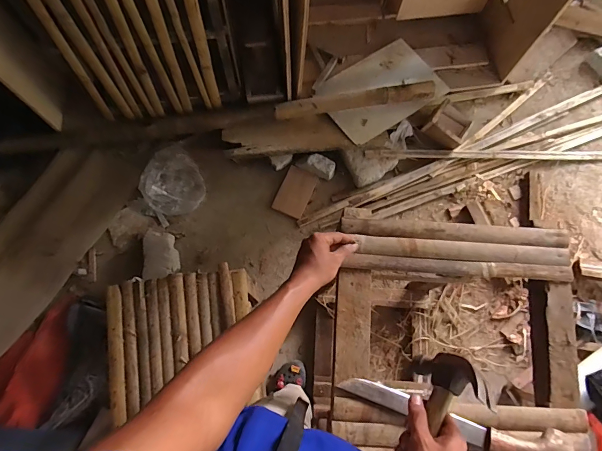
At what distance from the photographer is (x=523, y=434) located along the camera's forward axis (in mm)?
573

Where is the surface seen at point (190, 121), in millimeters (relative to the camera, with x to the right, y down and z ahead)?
(-438, -409, 1474)

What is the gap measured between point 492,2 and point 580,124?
2.102ft

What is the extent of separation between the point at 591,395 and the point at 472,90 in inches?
47.64

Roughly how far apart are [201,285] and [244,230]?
51.1 cm

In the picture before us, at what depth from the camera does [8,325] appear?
134.4cm

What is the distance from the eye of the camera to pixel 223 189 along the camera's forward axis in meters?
1.589

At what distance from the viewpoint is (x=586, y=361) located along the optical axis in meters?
1.170

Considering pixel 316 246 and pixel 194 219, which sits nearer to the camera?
pixel 316 246

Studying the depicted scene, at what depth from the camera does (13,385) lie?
1.224 m

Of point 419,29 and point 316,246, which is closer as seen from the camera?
point 316,246

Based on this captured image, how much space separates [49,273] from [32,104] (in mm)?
632

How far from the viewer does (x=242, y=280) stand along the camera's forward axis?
1.017 m

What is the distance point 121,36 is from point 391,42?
1.064 metres

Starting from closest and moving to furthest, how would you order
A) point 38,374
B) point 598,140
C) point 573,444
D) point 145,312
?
point 573,444 → point 145,312 → point 38,374 → point 598,140

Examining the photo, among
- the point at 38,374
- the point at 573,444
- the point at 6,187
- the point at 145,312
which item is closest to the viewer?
the point at 573,444

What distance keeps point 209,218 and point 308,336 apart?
0.608m

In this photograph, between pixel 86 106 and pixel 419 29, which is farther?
pixel 419 29

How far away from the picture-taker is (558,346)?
2.055 feet

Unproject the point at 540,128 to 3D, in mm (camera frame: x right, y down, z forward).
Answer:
(1019, -412, 1582)

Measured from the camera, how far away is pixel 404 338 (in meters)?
1.329

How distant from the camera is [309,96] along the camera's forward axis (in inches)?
59.38

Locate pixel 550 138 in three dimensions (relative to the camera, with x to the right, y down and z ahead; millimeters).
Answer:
(1055, -366, 1569)
